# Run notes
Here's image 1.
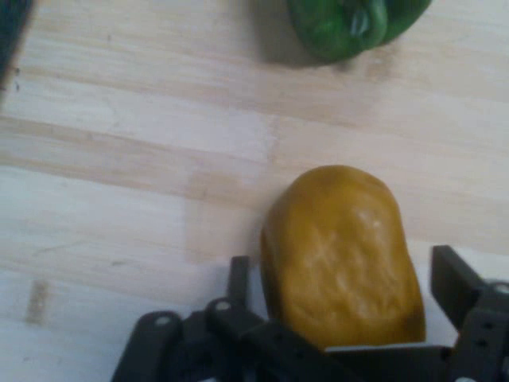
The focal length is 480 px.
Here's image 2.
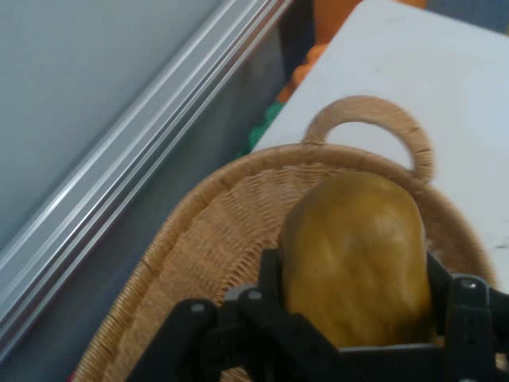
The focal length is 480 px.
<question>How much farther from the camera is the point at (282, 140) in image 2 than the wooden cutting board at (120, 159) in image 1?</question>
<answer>27.5 cm</answer>
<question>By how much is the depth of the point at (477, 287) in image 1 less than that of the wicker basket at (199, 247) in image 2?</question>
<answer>27.2 cm</answer>
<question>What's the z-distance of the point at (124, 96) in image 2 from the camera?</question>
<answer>~54.6 cm</answer>
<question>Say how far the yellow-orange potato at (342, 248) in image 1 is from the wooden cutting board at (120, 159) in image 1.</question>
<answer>~12.0 cm</answer>
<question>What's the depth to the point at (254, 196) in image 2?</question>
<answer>~42.7 cm</answer>
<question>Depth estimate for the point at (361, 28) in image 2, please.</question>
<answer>~56.9 cm</answer>
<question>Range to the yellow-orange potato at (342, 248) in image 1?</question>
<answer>~16.6 cm</answer>
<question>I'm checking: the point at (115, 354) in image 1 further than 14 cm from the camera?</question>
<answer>Yes</answer>
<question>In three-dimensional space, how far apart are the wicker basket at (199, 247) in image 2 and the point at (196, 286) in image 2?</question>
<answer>~3.3 cm</answer>
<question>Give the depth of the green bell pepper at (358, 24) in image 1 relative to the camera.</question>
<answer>~20.8 cm</answer>
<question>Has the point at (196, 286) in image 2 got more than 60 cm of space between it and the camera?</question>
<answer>No</answer>
